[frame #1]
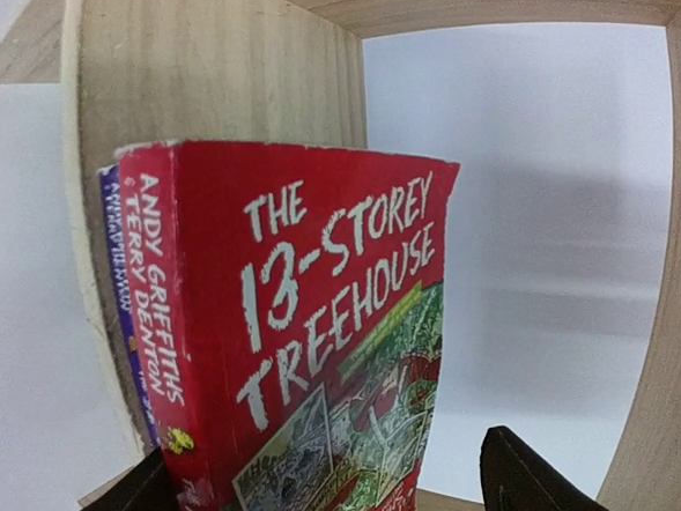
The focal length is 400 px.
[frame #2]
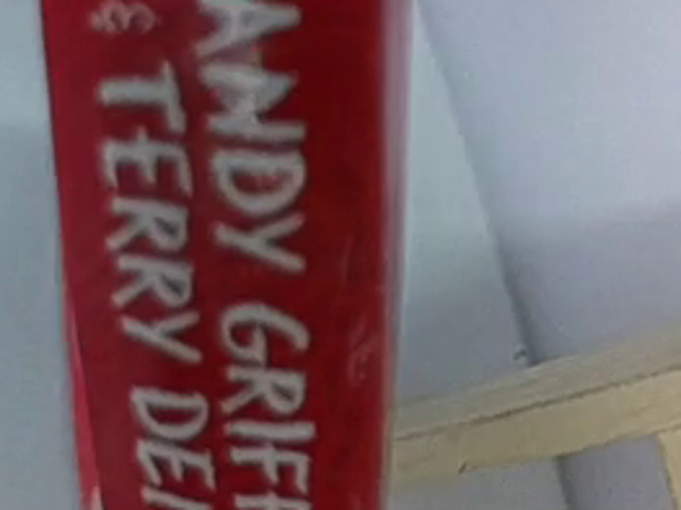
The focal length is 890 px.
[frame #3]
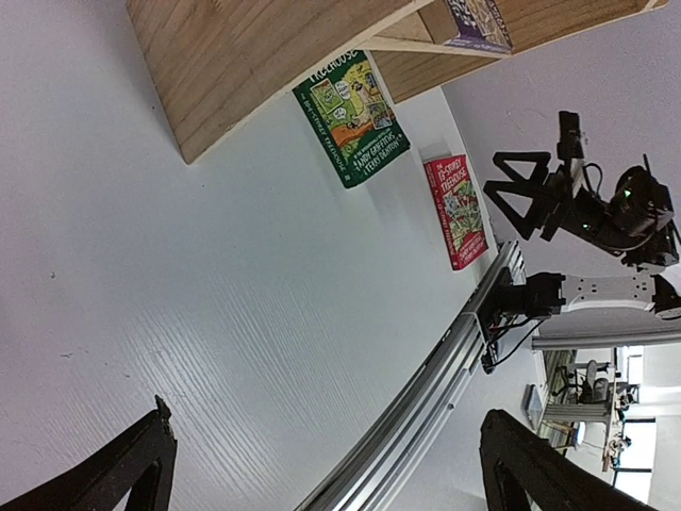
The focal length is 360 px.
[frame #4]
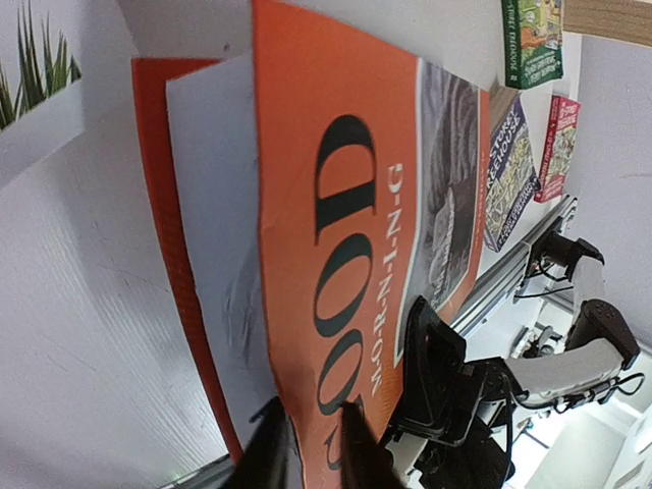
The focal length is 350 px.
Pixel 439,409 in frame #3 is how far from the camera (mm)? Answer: It's roughly 518 millimeters from the lens.
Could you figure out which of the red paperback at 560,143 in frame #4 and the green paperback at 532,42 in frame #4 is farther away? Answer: It's the red paperback.
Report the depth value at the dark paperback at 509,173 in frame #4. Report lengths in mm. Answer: Depth: 380 millimeters.
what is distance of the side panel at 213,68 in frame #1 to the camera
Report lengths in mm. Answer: Close to 142 millimeters.
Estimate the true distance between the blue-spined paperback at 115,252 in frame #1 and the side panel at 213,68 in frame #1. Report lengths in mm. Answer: It's about 83 millimeters.
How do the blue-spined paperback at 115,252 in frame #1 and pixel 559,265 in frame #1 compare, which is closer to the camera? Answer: Looks like the blue-spined paperback at 115,252 in frame #1.
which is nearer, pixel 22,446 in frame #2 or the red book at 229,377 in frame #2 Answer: the red book at 229,377 in frame #2
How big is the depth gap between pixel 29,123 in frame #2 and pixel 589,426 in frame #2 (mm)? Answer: Looks like 122 millimeters.
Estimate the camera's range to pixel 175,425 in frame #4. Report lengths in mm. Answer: About 238 millimeters.
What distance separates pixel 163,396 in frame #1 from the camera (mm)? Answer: Approximately 65 millimeters.
